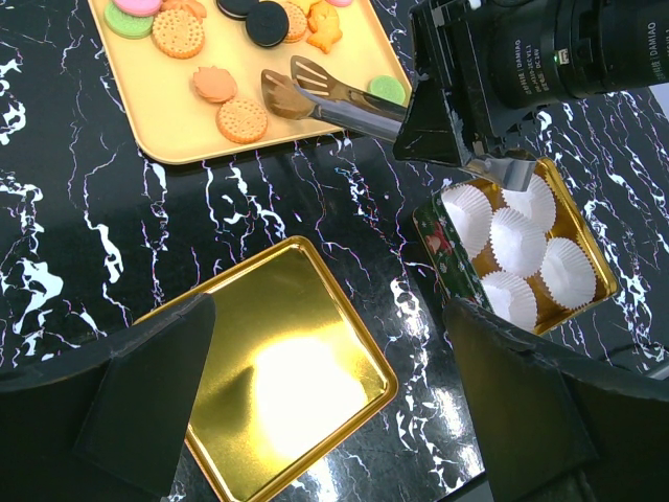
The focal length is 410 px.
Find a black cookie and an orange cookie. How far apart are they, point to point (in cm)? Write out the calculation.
Black cookie: at (268, 18), depth: about 43.1 cm
Orange cookie: at (178, 30), depth: about 40.2 cm
Difference in the image plane: about 9.0 cm
Depth difference = 43.1 - 40.2 = 2.9 cm
Distance = sqrt(difference in the image plane^2 + depth difference^2) = sqrt(9.0^2 + 2.9^2) = 9.5 cm
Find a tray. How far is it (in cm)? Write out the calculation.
Position in the image: (296, 375)
Edge pixels: (214, 278), (319, 457)
Apparent size = sqrt((319 - 214)^2 + (457 - 278)^2) = 208 px
True size: about 17.7 cm
Depth = focal length * true size / apparent size = 410 * 17.7 / 208 = 34.9 cm
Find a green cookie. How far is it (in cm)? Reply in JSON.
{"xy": [131, 26], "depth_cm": 39.4}
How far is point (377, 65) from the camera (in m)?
0.484
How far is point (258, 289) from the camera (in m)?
0.367
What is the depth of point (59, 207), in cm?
33.8
